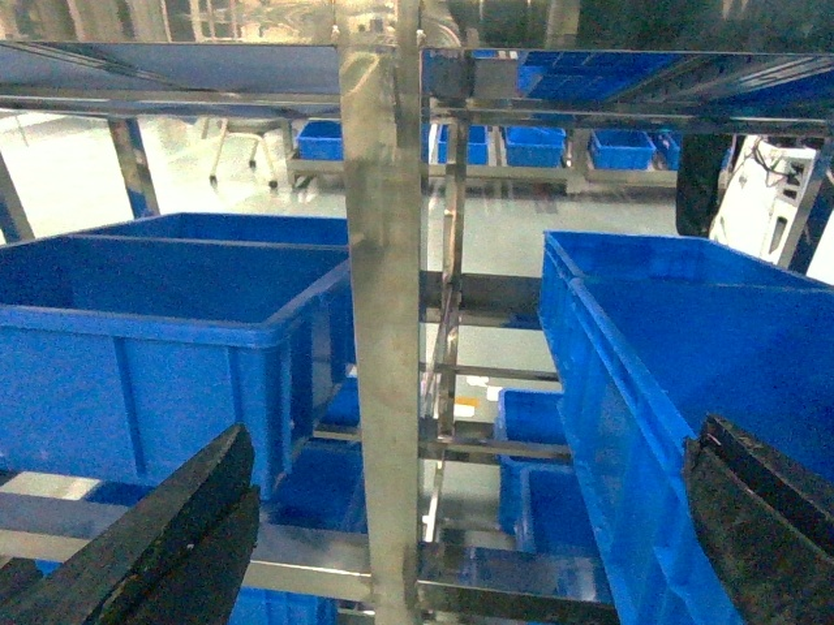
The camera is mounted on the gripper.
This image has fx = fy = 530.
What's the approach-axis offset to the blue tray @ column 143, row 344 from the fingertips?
28.9 centimeters
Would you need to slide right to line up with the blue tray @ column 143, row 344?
no
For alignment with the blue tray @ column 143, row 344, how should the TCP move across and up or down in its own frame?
24.3 centimeters to the left / 16.2 centimeters down
